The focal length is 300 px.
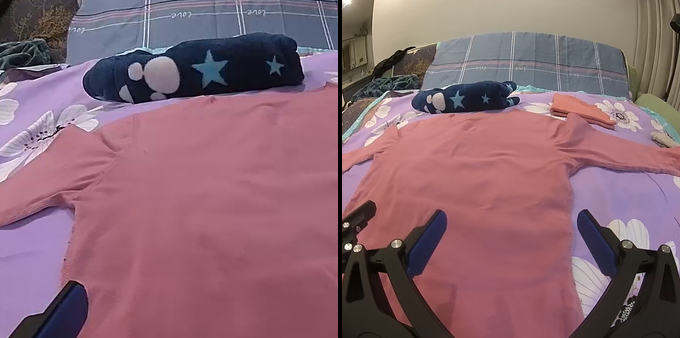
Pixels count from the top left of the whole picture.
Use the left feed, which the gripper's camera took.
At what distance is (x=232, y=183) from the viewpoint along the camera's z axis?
0.843 feet

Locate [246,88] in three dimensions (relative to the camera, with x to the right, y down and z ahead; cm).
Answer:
(11.1, -12.1, 43.2)

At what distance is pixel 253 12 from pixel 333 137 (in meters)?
0.79

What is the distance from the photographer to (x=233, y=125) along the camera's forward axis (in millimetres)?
339

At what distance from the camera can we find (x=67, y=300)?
0.317ft

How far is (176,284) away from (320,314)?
92 millimetres

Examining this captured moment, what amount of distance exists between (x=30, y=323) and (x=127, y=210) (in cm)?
17.3

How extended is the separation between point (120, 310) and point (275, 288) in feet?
0.32

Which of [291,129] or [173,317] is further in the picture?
[291,129]

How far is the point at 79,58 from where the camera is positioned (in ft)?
2.98

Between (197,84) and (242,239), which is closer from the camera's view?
(242,239)

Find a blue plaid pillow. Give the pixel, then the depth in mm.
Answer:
(259, 4), 900 mm

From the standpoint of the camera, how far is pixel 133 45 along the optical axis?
916mm

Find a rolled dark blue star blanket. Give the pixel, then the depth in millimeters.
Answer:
(194, 73), 444 millimeters

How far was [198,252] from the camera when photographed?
0.664 feet

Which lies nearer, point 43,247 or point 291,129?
point 43,247

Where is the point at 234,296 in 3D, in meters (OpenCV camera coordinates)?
(0.038, 0.077, 0.169)

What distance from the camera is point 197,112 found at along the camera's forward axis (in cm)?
38.2

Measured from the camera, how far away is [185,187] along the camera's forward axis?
0.26m
